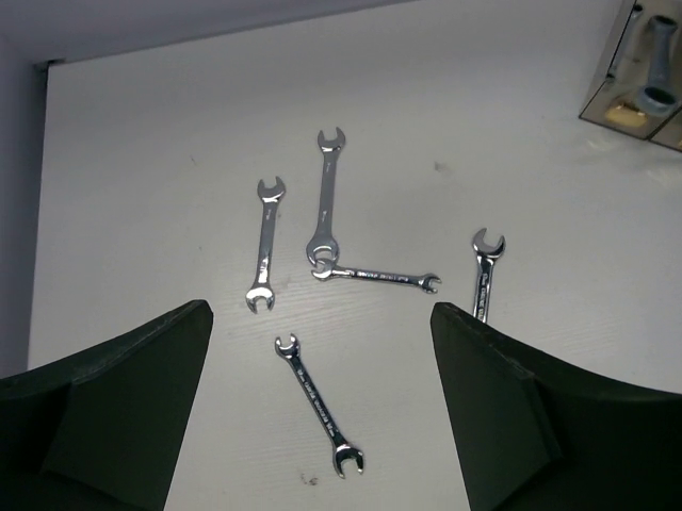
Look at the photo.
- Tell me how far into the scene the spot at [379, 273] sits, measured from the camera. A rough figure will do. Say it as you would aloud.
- seventeen inches
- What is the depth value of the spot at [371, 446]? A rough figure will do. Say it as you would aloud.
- fifteen inches
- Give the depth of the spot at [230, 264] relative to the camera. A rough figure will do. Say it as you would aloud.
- eighteen inches
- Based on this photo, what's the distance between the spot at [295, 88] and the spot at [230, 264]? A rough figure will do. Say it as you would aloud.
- nine inches
